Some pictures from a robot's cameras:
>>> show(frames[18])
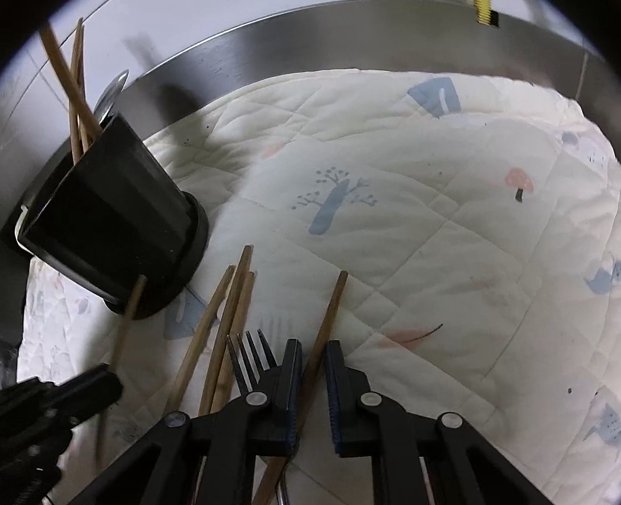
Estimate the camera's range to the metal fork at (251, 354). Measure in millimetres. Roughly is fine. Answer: 129mm
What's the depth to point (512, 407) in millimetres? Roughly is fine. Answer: 81mm
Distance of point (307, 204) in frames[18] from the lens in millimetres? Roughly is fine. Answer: 173mm
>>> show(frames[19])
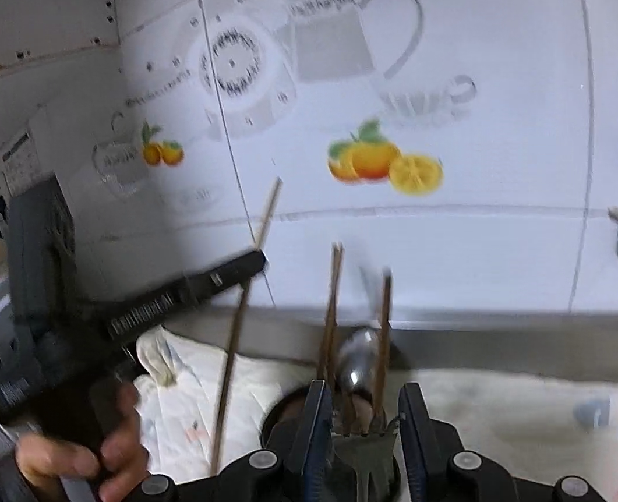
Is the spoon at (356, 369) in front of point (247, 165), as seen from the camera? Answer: yes
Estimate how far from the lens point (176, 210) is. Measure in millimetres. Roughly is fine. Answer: 406mm
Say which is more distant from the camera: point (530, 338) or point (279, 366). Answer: point (279, 366)
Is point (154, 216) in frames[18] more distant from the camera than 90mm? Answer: yes
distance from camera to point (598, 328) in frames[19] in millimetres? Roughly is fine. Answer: 258mm
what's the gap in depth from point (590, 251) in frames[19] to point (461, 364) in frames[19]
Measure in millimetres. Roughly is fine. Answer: 78mm
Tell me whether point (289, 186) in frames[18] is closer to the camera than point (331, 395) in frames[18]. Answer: no
